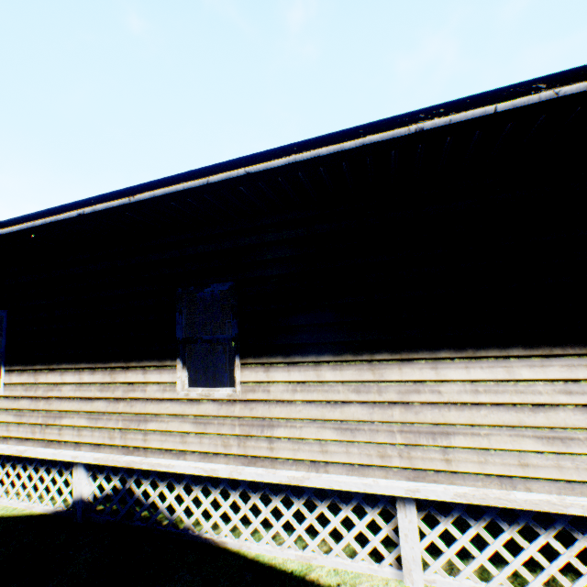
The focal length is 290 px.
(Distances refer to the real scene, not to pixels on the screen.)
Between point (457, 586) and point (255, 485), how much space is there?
7.98 feet

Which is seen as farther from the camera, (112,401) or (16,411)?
(16,411)

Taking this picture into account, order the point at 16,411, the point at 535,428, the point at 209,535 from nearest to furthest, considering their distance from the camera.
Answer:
the point at 535,428
the point at 209,535
the point at 16,411

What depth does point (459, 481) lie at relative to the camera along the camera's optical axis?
3.11 metres

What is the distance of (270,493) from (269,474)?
1.34ft

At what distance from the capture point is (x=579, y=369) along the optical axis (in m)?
2.89

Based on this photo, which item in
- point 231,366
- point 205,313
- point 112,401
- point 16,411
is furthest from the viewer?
point 231,366

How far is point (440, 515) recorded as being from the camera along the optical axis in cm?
322

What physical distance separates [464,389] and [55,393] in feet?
20.7

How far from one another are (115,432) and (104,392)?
0.66 m

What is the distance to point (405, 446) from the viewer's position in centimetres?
330

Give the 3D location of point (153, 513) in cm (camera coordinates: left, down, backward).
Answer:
(208, 327, -437)

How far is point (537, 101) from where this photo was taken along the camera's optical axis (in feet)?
7.04

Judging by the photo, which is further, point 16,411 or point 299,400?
point 16,411

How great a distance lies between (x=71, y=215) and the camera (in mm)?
3590

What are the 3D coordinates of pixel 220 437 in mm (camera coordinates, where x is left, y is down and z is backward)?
(1001, 1982, -4027)

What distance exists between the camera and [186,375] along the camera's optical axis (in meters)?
4.37

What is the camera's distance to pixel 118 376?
469 centimetres

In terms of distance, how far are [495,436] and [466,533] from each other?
3.61 feet

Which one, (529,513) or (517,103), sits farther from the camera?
(529,513)

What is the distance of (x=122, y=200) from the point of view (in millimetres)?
3350

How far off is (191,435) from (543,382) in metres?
4.31

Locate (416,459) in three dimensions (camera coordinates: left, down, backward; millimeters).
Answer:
(-1368, 1847, -3256)
